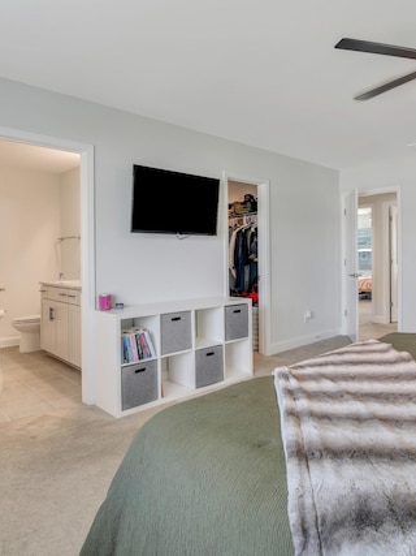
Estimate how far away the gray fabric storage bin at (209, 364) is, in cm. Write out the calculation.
Endpoints: (209, 347), (209, 386)
Physical size: about 34.0 cm
Size in the image = 386 - 347 = 39 px
Focal length: about 370 px
Distance from the camera = focal length * physical size / size in the image = 370 * 34.0 / 39 = 322.6 cm
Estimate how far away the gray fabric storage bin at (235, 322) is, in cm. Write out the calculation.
Endpoints: (236, 304), (237, 339)
Physical size: about 33.2 cm
Size in the image = sqrt((237 - 236)^2 + (339 - 304)^2) = 35 px
Distance from the camera = focal length * physical size / size in the image = 370 * 33.2 / 35 = 351.0 cm
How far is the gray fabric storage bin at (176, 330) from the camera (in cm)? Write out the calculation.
Endpoints: (175, 312), (175, 352)
Physical size: about 32.2 cm
Size in the image = 352 - 312 = 40 px
Distance from the camera = focal length * physical size / size in the image = 370 * 32.2 / 40 = 297.9 cm
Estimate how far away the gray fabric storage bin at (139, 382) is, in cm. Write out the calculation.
Endpoints: (156, 360), (121, 410)
Physical size: about 45.7 cm
Size in the image = sqrt((156 - 121)^2 + (410 - 360)^2) = 61 px
Distance from the camera = focal length * physical size / size in the image = 370 * 45.7 / 61 = 277.2 cm
